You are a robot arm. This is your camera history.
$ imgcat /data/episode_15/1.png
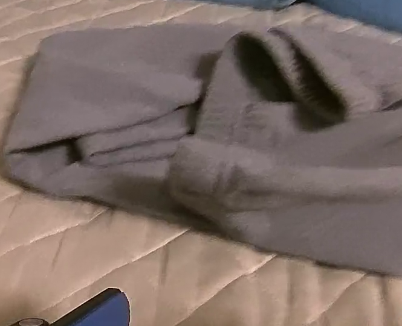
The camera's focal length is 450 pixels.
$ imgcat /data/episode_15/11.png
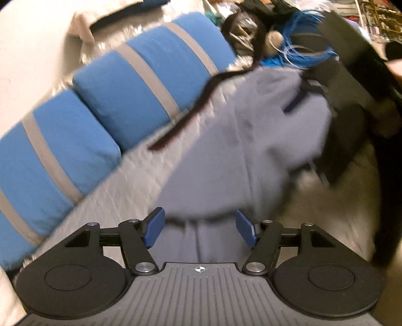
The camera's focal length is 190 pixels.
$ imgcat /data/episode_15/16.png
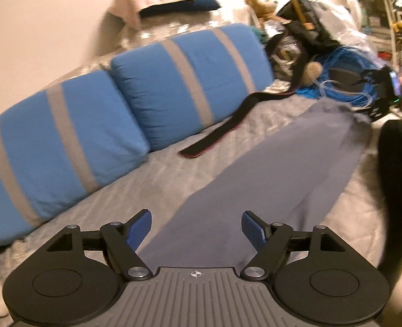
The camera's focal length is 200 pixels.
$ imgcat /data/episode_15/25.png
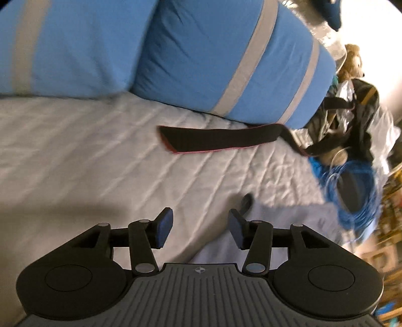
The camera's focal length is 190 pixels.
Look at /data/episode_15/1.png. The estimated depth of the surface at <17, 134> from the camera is 276 millimetres.
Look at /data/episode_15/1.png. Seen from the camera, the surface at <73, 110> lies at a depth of 298 millimetres.
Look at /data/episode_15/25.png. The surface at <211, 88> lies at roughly 340 millimetres from the camera.
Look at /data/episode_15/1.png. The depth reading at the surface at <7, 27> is 426 millimetres.
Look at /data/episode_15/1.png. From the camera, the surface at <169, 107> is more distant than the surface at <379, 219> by 73 millimetres.
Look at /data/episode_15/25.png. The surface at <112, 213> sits 198 millimetres from the camera.
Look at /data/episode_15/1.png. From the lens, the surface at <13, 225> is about 245 millimetres away.
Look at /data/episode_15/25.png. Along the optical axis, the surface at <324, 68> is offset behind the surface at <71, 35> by 258 millimetres.
